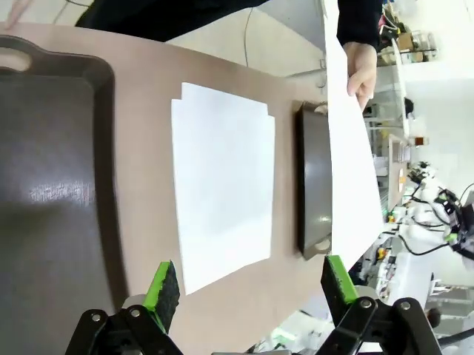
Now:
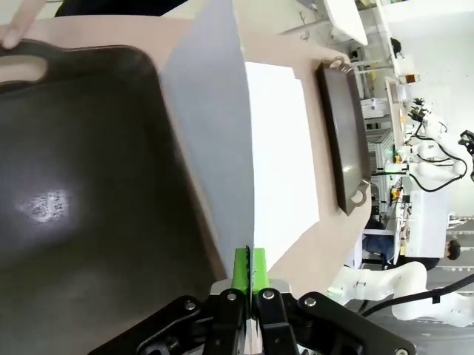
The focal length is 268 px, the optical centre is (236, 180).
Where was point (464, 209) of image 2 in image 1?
[451, 277]
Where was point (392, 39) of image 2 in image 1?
[405, 99]
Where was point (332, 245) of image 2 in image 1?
[284, 286]
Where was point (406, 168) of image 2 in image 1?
[397, 228]
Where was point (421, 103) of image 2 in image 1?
[425, 167]
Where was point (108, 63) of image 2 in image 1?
[77, 69]
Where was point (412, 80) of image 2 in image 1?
[421, 142]
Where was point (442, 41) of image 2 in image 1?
[457, 107]
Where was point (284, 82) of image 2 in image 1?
[254, 116]
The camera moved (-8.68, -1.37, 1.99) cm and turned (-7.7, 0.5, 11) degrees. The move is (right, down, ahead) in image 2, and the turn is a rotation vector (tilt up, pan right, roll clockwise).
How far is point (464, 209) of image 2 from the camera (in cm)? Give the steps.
In image 1: (451, 277)
Lens distortion: too large to triangulate
Estimated depth ≈ 361.7 cm
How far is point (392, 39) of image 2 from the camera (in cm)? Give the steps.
In image 1: (405, 99)
Lens distortion: too large to triangulate
Estimated depth ≈ 249.2 cm
